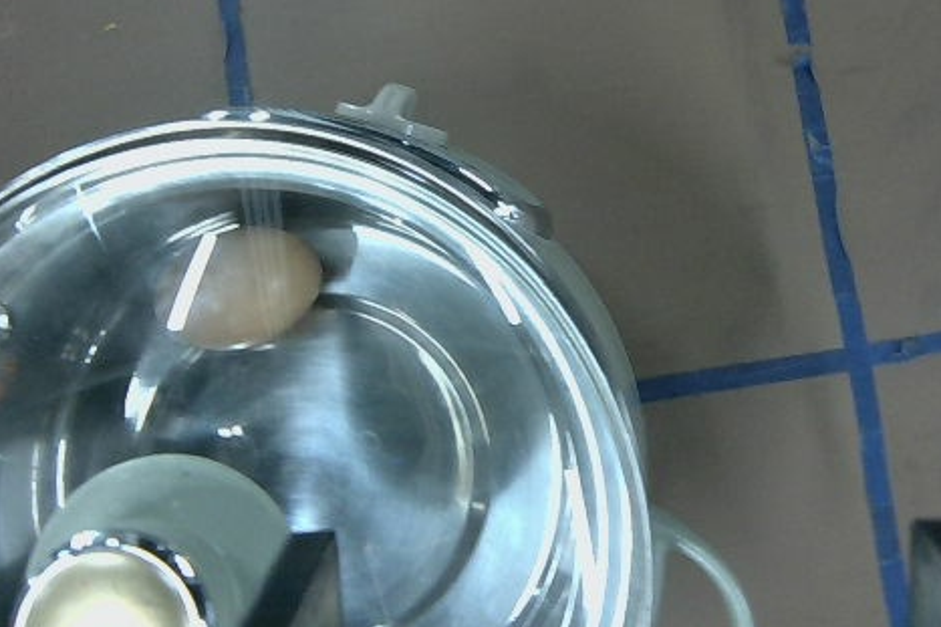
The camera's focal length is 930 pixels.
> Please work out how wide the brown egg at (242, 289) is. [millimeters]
Around 55 mm, I'd say.
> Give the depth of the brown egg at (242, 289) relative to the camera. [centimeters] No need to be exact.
I'd estimate 33 cm.
